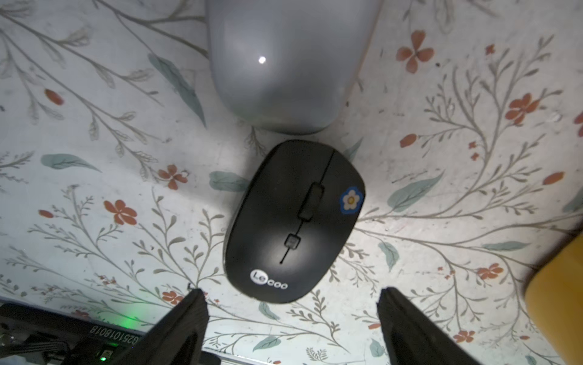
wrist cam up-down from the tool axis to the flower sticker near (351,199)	up: 1.5 in
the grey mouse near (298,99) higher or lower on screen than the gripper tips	higher
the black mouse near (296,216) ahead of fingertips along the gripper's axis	0.6 in
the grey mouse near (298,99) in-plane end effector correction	right: 0.1 in and up: 3.1 in
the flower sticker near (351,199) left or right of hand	right
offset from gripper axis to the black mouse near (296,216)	right: 0.1 in and up: 1.3 in
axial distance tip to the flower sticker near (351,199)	0.8 in
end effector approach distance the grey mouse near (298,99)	0.9 in
